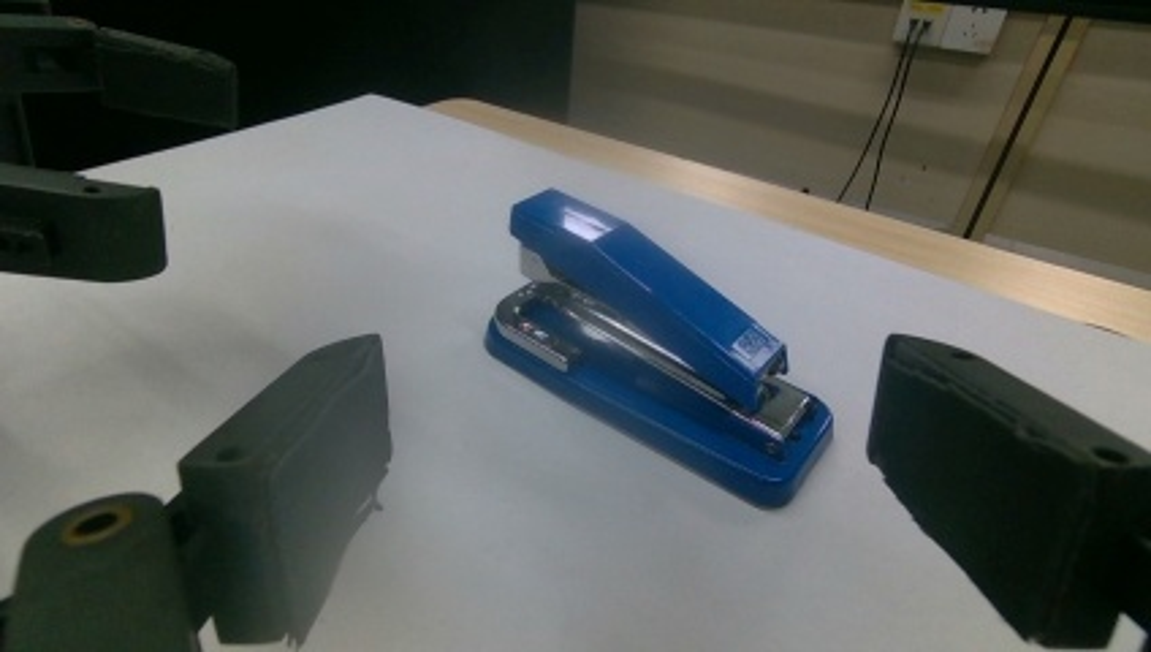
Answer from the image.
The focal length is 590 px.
In reality, the blue stapler is 59 mm wide.
The true length of the blue stapler, not its pixel size, is 127 mm.
